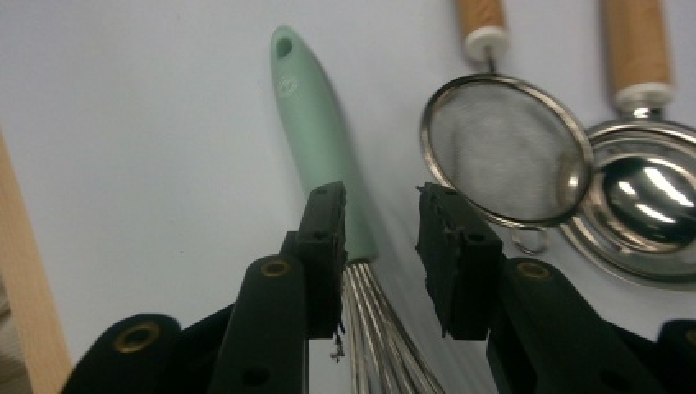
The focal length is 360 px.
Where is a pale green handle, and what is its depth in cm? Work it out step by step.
Position in the image: (306, 99)
Endpoints: (292, 154), (345, 136)
Apparent span = √((345 - 292)² + (154 - 136)²) = 56 px
Real span ≈ 2.5 cm
Distance = focal length · real span / apparent span = 360 · 2.5 / 56 = 16.1 cm
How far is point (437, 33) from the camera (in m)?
0.190
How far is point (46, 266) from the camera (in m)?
0.165
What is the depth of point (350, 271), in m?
0.121
